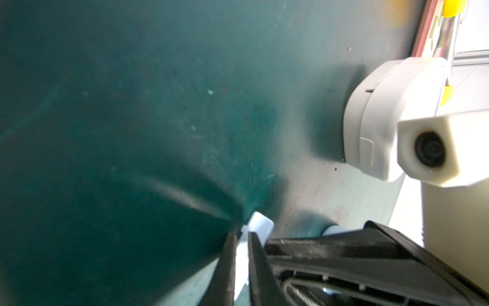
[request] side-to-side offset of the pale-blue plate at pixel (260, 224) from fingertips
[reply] right: 10mm
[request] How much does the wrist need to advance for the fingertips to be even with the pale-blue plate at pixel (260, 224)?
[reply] about 6mm
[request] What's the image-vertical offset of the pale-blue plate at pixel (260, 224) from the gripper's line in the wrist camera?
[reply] up: 9mm
